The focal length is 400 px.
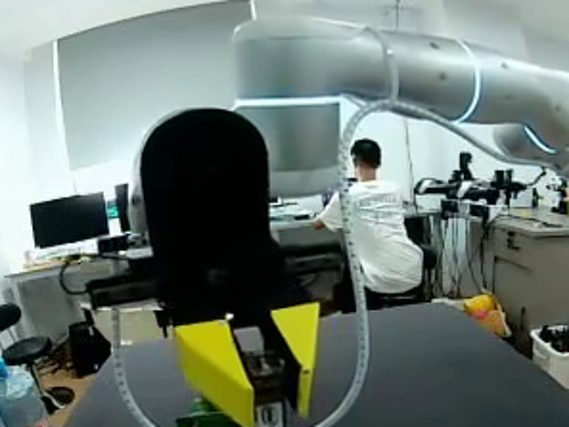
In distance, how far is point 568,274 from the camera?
1.726 meters

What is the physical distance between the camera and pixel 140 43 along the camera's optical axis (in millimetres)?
2932

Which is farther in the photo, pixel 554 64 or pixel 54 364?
pixel 554 64

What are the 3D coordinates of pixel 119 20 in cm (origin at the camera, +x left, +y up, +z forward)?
(127.3, 168.9, 288.6)

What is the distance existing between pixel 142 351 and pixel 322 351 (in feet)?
1.121

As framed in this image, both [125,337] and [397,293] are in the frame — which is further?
[397,293]

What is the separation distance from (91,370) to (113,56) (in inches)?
95.77

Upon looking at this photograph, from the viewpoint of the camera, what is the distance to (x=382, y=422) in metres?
0.408

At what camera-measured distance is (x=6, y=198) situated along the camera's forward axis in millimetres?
2498

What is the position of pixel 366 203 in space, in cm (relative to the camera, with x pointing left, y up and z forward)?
(-43.7, 6.2, 213.5)

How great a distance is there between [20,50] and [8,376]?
280.5 centimetres

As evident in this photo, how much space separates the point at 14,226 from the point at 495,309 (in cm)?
314.9

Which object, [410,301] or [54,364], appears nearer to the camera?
[410,301]

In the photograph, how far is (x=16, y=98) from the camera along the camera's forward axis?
2760 millimetres

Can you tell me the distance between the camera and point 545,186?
106.60 inches

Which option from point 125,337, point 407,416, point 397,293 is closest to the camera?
point 407,416

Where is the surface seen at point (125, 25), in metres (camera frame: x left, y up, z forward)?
(1.228, 1.632, 2.910)

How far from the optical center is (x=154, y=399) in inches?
19.91

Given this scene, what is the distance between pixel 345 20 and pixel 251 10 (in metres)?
0.745

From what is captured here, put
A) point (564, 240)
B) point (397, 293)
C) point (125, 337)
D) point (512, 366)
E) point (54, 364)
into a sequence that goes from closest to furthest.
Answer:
point (512, 366) → point (125, 337) → point (564, 240) → point (397, 293) → point (54, 364)

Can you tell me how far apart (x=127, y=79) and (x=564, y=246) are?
3.143 meters

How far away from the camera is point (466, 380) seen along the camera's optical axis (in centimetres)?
47.6

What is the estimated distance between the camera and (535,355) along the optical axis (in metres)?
1.629
